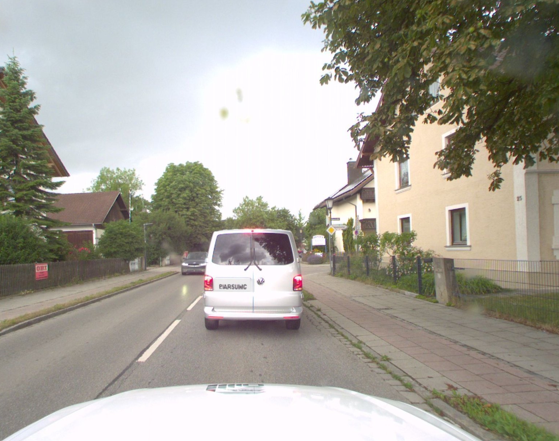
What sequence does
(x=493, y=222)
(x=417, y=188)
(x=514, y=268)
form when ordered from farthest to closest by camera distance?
1. (x=417, y=188)
2. (x=493, y=222)
3. (x=514, y=268)

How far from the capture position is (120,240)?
21.9m

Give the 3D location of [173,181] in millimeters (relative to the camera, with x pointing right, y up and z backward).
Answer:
(-15134, 5381, -48399)

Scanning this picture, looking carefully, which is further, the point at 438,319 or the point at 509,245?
the point at 509,245

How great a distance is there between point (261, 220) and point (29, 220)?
217 ft

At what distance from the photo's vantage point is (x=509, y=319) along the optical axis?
705cm

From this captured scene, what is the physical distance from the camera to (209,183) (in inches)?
2001

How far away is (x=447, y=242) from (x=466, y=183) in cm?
238

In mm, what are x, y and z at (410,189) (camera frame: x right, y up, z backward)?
(5827, 1335, -17385)

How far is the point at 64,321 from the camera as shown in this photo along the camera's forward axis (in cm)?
731

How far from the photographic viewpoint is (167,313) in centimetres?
831

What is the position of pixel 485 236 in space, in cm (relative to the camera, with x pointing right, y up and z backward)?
(675, -60, -1293)

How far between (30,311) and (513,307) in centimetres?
1100

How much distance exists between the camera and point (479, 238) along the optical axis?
13.2 metres

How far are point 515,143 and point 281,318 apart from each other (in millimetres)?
5329

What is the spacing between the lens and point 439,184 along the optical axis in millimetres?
15331

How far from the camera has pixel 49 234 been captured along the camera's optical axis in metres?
13.9

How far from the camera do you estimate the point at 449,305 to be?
28.9 feet

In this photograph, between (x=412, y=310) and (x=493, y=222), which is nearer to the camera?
(x=412, y=310)

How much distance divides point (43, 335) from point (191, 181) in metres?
44.1

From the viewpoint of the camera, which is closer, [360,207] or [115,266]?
[115,266]

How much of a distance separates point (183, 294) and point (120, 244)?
11.8 meters

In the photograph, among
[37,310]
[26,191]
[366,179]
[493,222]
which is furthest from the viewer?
[366,179]
